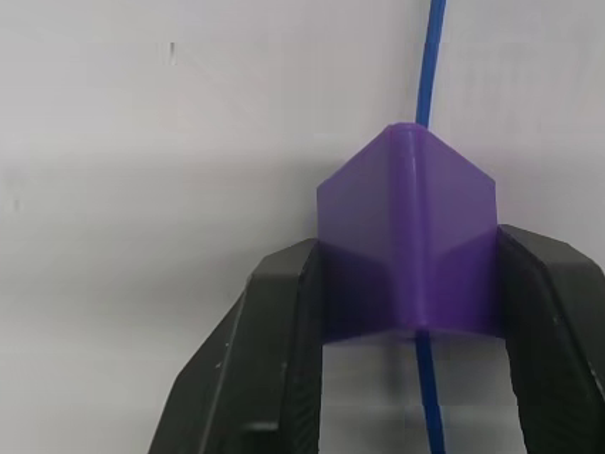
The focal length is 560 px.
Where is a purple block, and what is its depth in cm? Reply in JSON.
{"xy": [406, 243], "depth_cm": 7.7}
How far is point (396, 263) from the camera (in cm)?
7.7
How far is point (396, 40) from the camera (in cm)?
11.4
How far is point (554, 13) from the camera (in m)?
0.110
